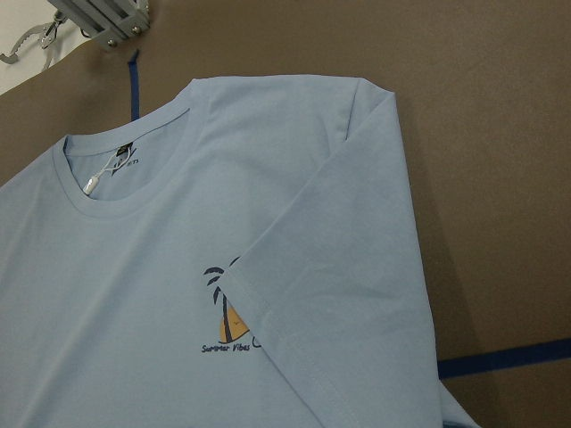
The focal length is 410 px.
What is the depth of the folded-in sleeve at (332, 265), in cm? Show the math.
Actual size: about 14.7 cm
Opposite edges: (220, 284), (419, 251)
Size in the image = sqrt((419 - 220)^2 + (284 - 251)^2) = 202 px
Depth = focal length * actual size / size in the image = 410 * 14.7 / 202 = 29.8 cm
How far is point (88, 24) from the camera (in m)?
0.420
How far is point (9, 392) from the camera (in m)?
0.371
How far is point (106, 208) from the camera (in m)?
0.390
